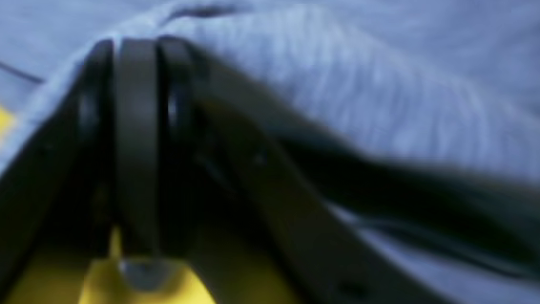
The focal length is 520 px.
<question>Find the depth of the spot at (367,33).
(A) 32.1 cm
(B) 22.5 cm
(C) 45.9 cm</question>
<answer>(B)</answer>
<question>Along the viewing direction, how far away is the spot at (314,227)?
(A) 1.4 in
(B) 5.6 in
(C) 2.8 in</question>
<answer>(C)</answer>
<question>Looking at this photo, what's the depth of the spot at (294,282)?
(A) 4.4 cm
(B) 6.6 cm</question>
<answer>(B)</answer>
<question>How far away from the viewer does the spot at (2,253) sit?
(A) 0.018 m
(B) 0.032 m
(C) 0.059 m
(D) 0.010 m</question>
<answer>(C)</answer>
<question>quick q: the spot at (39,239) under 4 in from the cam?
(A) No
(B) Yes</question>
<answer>(B)</answer>
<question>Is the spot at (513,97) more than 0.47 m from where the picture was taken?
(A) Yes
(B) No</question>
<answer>(B)</answer>
